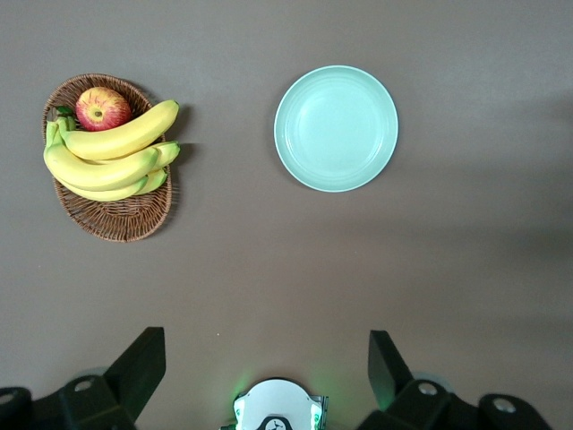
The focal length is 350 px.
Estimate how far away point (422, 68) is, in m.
0.550
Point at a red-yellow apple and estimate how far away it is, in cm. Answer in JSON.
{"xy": [102, 109], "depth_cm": 51.6}
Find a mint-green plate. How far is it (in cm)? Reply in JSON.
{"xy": [337, 116], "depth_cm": 57.2}
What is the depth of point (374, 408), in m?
0.747
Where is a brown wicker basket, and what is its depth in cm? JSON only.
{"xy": [128, 219], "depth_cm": 62.9}
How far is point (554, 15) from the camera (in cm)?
52.3
